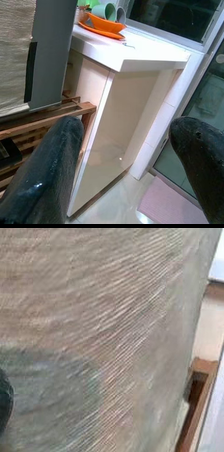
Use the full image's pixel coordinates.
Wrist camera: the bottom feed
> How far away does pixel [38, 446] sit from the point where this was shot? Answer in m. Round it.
Somewhere near 0.14 meters.
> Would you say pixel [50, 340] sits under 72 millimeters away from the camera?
No
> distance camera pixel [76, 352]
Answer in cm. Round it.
Somewhere near 13 centimeters.
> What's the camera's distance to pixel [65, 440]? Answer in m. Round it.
The depth is 0.15 meters.
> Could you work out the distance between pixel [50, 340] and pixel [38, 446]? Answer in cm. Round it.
Close to 4 centimeters.
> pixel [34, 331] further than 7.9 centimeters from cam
Yes
